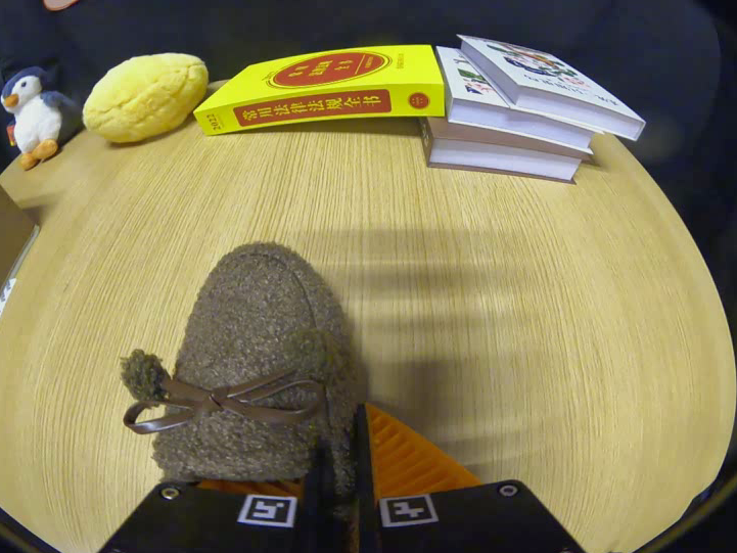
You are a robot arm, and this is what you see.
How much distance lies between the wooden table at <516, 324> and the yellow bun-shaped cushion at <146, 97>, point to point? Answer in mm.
425
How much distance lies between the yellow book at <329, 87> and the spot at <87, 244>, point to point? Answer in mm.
278
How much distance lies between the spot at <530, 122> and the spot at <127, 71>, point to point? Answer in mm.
427
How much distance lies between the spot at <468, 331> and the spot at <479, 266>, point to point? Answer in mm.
52
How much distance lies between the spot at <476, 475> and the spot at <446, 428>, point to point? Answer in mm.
37
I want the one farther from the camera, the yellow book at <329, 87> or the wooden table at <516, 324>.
yellow book
